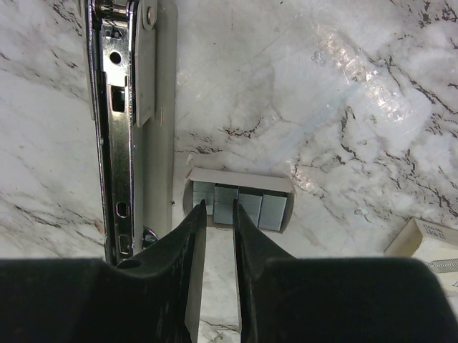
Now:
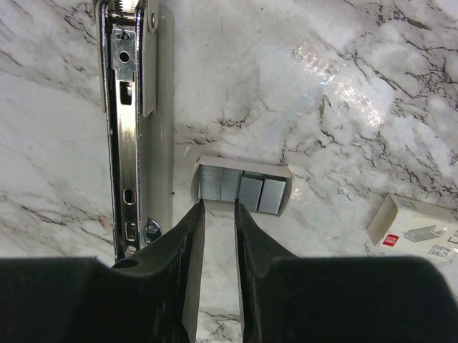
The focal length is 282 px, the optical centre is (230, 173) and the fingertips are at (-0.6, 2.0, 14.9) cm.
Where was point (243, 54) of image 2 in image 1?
[256, 56]
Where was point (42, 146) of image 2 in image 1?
[34, 146]
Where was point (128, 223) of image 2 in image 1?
[121, 236]
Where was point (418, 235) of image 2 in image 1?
[444, 266]
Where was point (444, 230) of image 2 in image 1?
out of view
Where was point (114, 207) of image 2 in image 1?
[106, 218]
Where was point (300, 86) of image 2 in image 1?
[321, 94]
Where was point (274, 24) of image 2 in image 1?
[295, 22]
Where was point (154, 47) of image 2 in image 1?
[153, 45]
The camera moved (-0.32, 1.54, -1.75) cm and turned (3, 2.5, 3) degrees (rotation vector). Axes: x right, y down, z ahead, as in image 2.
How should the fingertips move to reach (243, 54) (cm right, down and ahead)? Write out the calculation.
Match in image 1: (256, 56)
Lens distortion: small
Without the rotation = (256, 56) rotated by (-3, -2.5, -3) degrees = (238, 72)
Parallax in y = 72 − 54 = 18 px
Pixels from centre = 72 − 173 = -101 px
Depth = (focal length × move down − pixels from centre × move ahead) ÷ parallax = (282 × 1.54 − (-101) × (-1.75)) ÷ 18 = (434.28 − 176.75) ÷ 18 = 257.53 ÷ 18 = 14.3 cm
Right of the camera = (x − centre x) × depth ÷ focal length = (243 − 230) × 14.3 ÷ 282 = 0.7 cm
Down from the camera = (y − centre y) × depth ÷ focal length = (54 − 173) × 14.3 ÷ 282 = -6.0 cm
From the fingertips = (right, down, depth) − fingertips = (0.7, -6.0, 14.3) − (-0.6, 2.0, 14.9) = (1.3, -8.0, -0.6) cm
Between the fingers? no
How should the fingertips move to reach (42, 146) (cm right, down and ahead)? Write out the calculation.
Match in image 1: (34, 146)
Lens distortion: small
Without the rotation = (34, 146) rotated by (-3, -2.5, -3) degrees = (15, 171)
Parallax in x = 15 − 42 = -27 px
Pixels from centre = 15 − 230 = -215 px
Depth = (focal length × move right − pixels from centre × move ahead) ÷ parallax = (282 × (-0.32) − (-215) × (-1.75)) ÷ (-27) = (-90.24 − 376.25) ÷ (-27) = -466.49 ÷ (-27) = 17.3 cm
Right of the camera ≈ -11.7 cm
Down from the camera ≈ -1.7 cm
From the fingertips = (right, down, depth) − fingertips = (-11.7, -1.7, 17.3) − (-0.6, 2.0, 14.9) = (-11.1, -3.7, 2.4) cm
Between the fingers? no
